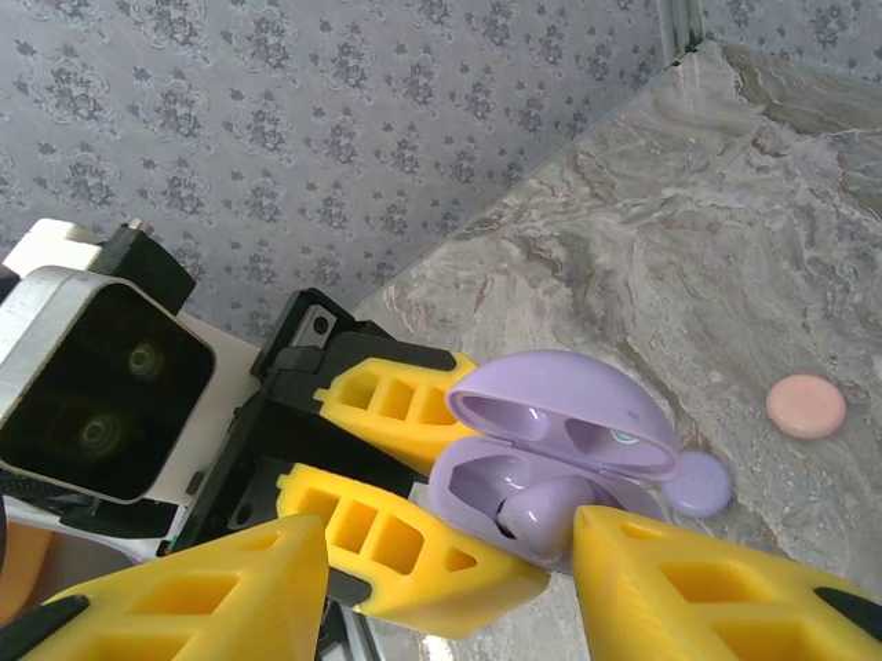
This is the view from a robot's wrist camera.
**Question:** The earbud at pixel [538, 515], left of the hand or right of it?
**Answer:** Right.

